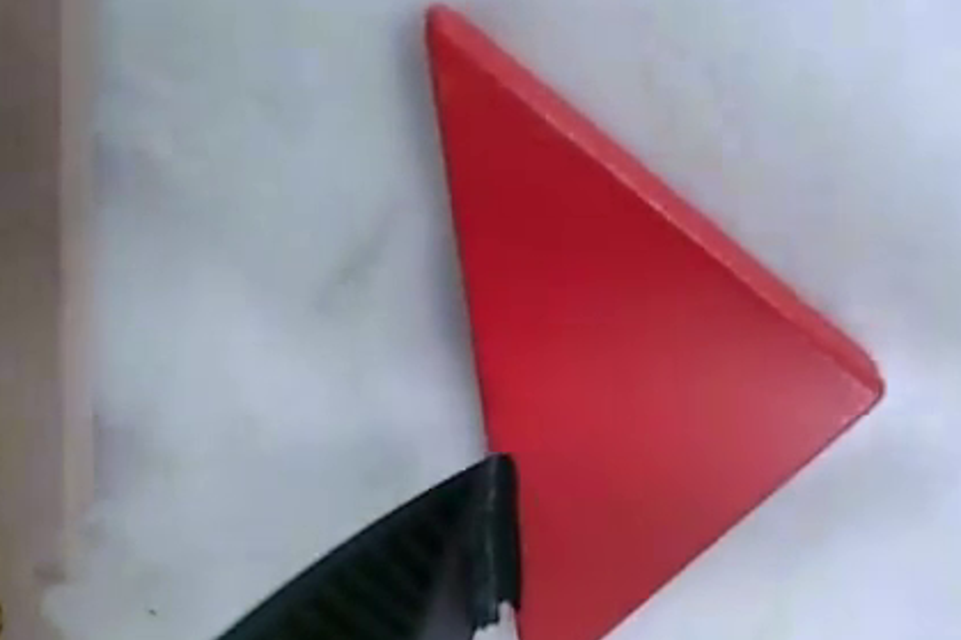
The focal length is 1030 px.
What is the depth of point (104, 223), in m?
0.127
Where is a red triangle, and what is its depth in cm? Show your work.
Position in the image: (659, 381)
Edges: (476, 350), (797, 298)
Size in the image = √((797 − 476)² + (350 − 298)²) = 325 px
Real size ≈ 3.8 cm
Depth = focal length × real size / size in the image = 1030 × 3.8 / 325 = 12.0 cm
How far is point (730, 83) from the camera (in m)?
0.114
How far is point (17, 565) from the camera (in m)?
0.145
